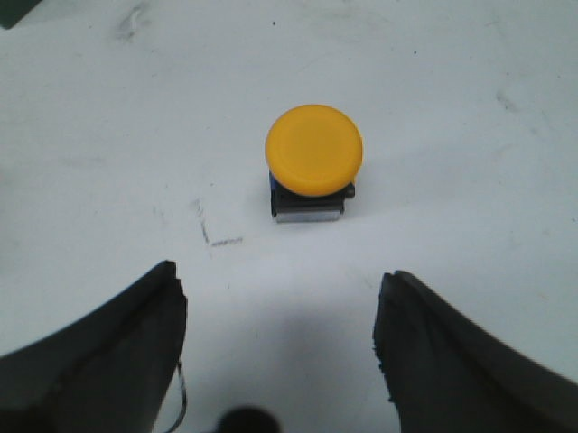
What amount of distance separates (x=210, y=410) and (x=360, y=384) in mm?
72

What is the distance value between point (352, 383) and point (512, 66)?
0.663 ft

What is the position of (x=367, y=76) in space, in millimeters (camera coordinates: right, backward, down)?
(45, -261, -71)

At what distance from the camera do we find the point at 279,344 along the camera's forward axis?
0.218 m

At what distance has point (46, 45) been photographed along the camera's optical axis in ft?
0.863

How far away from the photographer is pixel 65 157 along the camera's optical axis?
243mm

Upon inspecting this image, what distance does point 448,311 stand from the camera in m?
0.093

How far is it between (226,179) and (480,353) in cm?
18.0

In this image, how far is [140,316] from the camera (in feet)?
0.300

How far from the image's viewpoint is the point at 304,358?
8.50 inches

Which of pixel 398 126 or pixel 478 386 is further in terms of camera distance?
pixel 398 126

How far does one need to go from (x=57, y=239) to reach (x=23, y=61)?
110 mm

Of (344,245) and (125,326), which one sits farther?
(344,245)

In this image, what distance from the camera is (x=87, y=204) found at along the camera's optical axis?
0.236 metres

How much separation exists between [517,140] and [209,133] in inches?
6.82

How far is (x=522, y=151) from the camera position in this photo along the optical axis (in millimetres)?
249

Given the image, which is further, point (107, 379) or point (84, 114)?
point (84, 114)

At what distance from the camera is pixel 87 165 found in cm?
24.2

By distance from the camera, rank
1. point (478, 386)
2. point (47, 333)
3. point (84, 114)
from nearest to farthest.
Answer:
point (478, 386) → point (47, 333) → point (84, 114)

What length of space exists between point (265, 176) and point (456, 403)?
0.173 meters

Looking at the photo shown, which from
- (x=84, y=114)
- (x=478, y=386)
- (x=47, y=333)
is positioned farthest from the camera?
(x=84, y=114)

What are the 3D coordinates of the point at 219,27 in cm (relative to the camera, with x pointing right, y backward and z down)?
(-4.3, -26.8, -10.2)

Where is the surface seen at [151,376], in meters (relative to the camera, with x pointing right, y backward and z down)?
(-0.030, -0.095, 0.039)
